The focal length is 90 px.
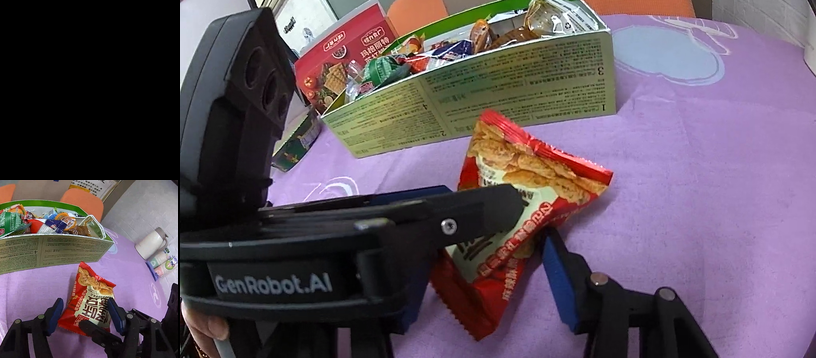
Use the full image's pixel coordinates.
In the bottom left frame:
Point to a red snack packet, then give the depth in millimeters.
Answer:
[92, 302], 104 millimeters

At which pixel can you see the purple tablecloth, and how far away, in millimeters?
(21, 288), 97 millimeters

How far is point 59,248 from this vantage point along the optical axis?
117mm

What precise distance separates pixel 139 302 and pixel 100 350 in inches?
7.35

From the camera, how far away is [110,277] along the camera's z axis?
20.8 cm

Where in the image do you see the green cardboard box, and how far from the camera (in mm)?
(40,254), 107 mm

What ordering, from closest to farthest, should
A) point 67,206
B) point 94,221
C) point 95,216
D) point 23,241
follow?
point 23,241 < point 94,221 < point 67,206 < point 95,216

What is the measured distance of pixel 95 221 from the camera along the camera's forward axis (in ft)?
0.543

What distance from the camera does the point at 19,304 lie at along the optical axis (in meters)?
0.083

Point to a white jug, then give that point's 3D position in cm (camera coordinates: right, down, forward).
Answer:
(151,244), at (40.1, -16.7, 43.9)

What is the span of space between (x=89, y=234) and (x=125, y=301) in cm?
17.3

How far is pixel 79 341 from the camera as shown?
93 millimetres

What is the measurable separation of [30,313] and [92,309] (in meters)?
0.084

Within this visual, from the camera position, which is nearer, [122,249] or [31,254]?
[31,254]

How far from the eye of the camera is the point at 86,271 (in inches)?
4.84

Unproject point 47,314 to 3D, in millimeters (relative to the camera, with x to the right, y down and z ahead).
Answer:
(-41, 44, 69)

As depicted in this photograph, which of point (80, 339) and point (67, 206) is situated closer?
point (80, 339)

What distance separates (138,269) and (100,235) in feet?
0.878

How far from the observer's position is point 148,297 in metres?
0.268

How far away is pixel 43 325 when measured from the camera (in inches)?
2.23

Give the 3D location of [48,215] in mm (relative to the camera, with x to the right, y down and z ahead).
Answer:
(-86, -117, 147)
